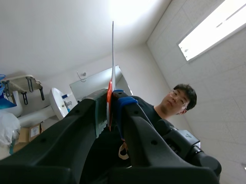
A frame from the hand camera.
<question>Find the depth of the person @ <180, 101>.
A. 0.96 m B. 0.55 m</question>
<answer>A.</answer>
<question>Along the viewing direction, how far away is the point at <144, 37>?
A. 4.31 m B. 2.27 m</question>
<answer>B.</answer>
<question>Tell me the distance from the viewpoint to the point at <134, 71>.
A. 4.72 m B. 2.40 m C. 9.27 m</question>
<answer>B.</answer>
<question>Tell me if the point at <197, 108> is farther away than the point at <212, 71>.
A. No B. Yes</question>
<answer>B.</answer>
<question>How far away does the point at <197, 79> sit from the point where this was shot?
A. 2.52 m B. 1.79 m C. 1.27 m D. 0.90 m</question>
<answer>B.</answer>
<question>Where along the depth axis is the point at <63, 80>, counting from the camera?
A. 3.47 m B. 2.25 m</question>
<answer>B.</answer>
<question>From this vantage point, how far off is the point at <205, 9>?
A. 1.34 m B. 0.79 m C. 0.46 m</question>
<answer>A.</answer>
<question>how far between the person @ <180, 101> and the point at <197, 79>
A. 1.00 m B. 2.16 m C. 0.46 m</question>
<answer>A.</answer>
